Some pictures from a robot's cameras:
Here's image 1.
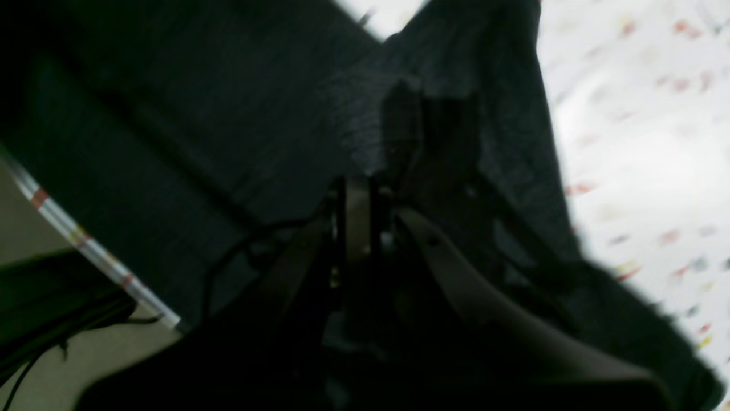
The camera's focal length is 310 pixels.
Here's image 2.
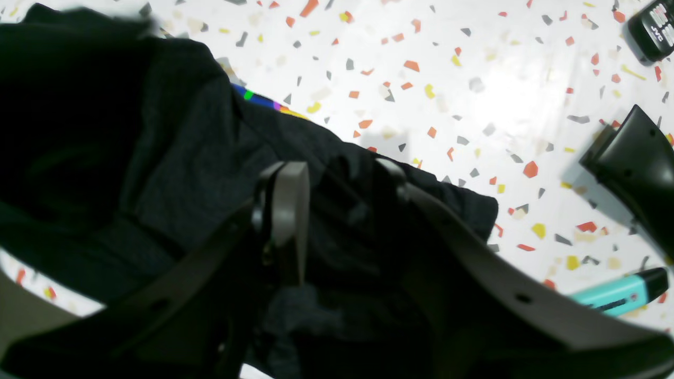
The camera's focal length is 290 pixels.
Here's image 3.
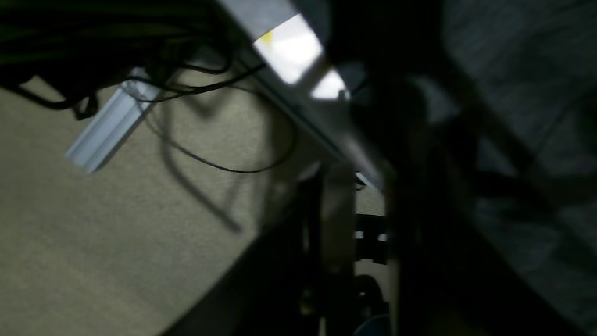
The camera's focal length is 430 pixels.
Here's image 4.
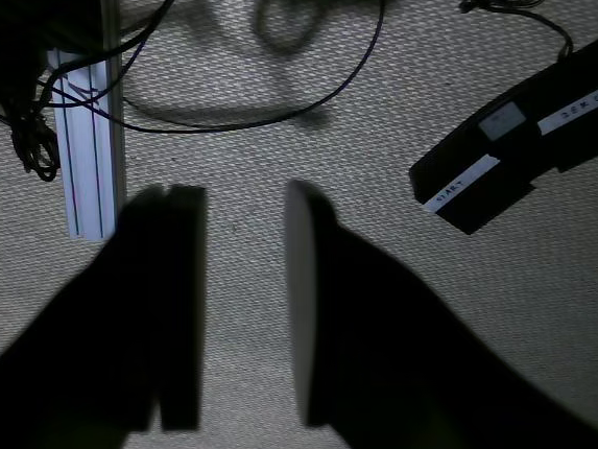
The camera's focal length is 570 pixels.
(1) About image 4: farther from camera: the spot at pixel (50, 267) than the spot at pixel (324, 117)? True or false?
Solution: true
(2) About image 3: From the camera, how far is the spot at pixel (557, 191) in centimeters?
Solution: 17.9 centimetres from the camera.
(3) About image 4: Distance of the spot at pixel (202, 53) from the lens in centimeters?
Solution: The spot at pixel (202, 53) sits about 66.0 centimetres away.
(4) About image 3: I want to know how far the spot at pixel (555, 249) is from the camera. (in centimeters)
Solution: Around 18.2 centimetres.
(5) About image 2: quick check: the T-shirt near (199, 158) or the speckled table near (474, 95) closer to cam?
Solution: The T-shirt, by the look of it.
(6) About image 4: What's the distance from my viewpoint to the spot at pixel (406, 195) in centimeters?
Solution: Depth: 76.7 centimetres.
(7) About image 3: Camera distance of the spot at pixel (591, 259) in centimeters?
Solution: The spot at pixel (591, 259) sits about 18.5 centimetres away.
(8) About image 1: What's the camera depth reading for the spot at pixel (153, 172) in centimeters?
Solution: Depth: 19.0 centimetres.
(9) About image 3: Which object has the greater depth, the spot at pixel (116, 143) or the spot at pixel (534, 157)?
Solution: The spot at pixel (116, 143) sits farther back.
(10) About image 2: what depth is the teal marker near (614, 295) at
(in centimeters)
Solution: 24.6 centimetres.
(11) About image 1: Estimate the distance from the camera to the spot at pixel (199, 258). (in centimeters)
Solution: I'd say 18.3 centimetres.
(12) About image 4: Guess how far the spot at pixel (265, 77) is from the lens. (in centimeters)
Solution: Maybe 67.6 centimetres.
